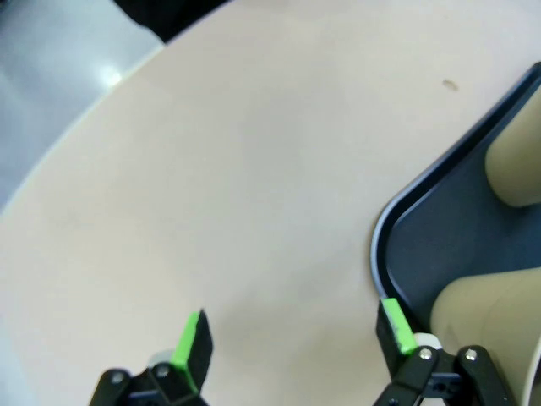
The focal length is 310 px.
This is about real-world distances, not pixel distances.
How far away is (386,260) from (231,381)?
0.536 feet

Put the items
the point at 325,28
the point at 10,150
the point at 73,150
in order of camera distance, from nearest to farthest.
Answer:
the point at 325,28 < the point at 73,150 < the point at 10,150

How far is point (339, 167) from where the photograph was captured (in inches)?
9.76

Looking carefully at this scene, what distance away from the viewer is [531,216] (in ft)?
0.671

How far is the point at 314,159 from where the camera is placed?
253 mm

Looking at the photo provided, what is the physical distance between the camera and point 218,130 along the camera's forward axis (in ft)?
0.904

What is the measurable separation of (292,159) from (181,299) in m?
0.154

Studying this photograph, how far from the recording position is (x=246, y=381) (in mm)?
232

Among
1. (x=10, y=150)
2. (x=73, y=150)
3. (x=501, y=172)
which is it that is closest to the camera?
(x=501, y=172)

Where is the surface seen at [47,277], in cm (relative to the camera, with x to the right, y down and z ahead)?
(-25.9, 8.1, 29.1)

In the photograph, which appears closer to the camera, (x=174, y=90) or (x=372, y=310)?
(x=372, y=310)

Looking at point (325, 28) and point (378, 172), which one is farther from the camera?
point (325, 28)

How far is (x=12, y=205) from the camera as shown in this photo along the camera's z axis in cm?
32.8

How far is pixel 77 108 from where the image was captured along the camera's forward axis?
1.463 meters

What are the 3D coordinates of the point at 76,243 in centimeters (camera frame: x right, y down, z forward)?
(-20.8, 3.8, 28.8)

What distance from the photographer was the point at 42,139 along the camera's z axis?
4.901ft

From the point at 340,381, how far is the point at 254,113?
0.242m

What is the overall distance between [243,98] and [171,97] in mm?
80

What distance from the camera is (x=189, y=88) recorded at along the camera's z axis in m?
0.292

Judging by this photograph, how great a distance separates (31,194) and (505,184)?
51.5 cm

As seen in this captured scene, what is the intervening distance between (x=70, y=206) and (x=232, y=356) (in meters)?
0.238

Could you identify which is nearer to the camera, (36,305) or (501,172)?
(501,172)

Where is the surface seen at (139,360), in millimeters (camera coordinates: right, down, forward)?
(-124, 145, 252)
